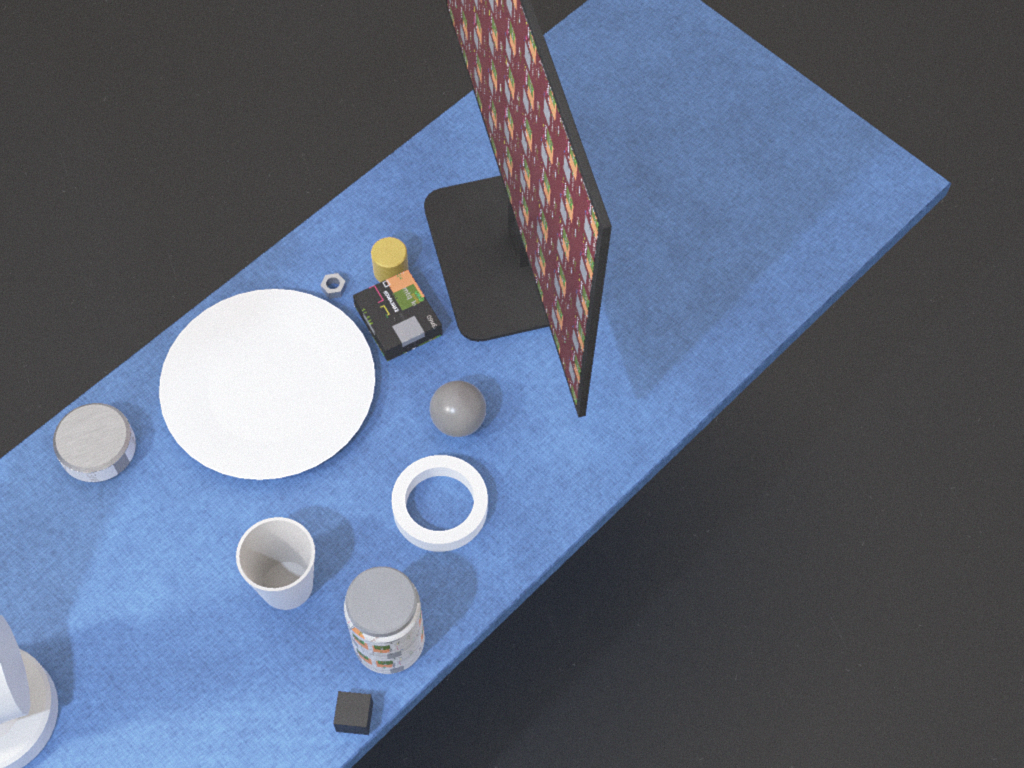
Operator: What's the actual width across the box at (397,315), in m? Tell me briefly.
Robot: Looks like 0.08 meters.
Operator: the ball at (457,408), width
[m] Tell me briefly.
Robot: Maybe 0.06 meters.
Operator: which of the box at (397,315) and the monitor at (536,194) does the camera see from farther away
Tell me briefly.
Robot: The box is further away.
